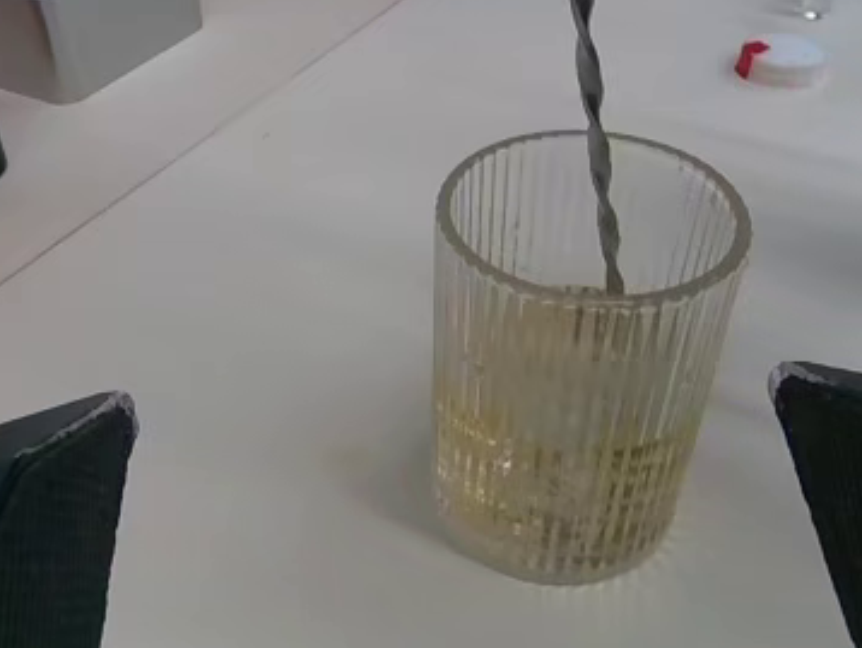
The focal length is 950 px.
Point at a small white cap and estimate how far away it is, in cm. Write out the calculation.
Position in the image: (778, 59)
Edge pixels: (741, 55), (825, 65)
Apparent size = √((825 − 741)² + (65 − 55)²) = 85 px
Physical size ≈ 3.8 cm
Distance from the camera = focal length × physical size ÷ apparent size = 950 × 3.8 ÷ 85 = 42.5 cm
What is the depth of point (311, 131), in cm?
42.6
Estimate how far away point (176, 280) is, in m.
0.349
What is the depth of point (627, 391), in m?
0.203
